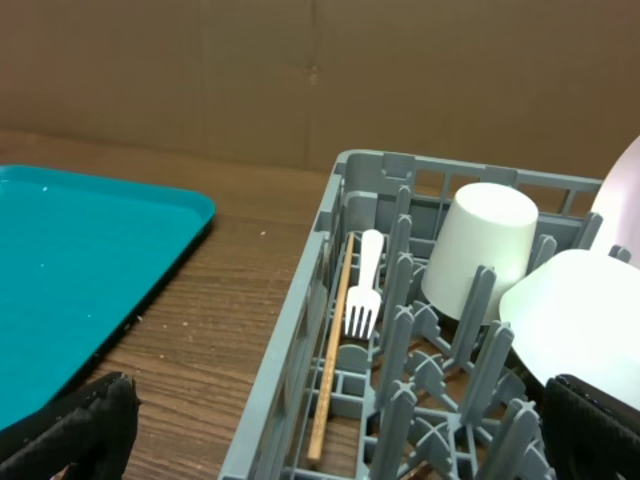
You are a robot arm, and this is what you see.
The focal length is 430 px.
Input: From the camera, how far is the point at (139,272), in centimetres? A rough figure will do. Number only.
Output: 39
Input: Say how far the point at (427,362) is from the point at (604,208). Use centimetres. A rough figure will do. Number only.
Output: 23
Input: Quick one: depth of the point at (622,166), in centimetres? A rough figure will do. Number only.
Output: 36
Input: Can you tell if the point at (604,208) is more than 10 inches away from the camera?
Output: Yes
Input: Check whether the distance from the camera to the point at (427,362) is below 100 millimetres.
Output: No
